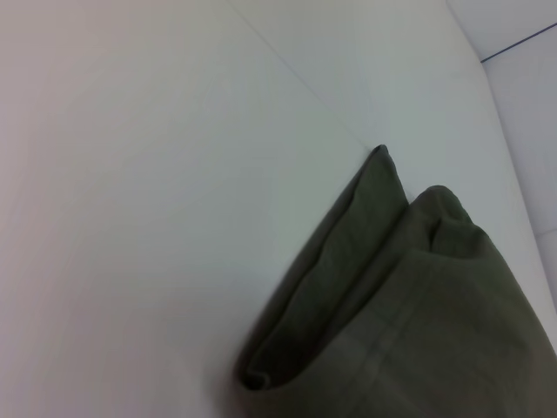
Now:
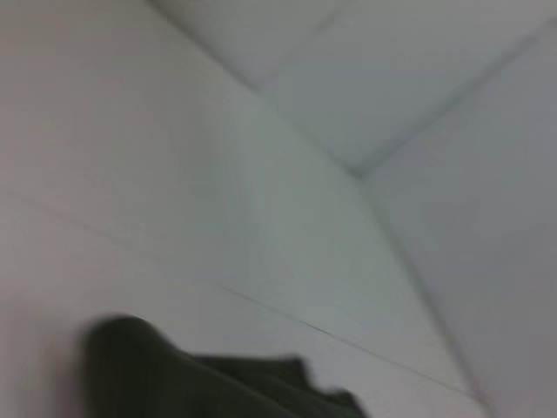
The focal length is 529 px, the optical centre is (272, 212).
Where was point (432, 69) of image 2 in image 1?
out of view
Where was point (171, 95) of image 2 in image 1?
out of view
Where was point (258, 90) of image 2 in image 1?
out of view
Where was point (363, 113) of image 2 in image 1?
out of view
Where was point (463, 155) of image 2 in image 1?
out of view
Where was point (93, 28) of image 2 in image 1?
out of view
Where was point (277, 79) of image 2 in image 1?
out of view
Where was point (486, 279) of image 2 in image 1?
out of view
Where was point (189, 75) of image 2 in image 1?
out of view
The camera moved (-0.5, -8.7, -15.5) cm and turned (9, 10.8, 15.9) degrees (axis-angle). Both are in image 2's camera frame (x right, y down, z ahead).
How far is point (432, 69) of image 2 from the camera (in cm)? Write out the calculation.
Match in image 1: out of view, so can't triangulate
Depth by eye: about 119.4 cm
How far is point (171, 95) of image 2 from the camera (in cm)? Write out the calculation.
Match in image 1: out of view, so can't triangulate
Depth by eye: about 73.3 cm
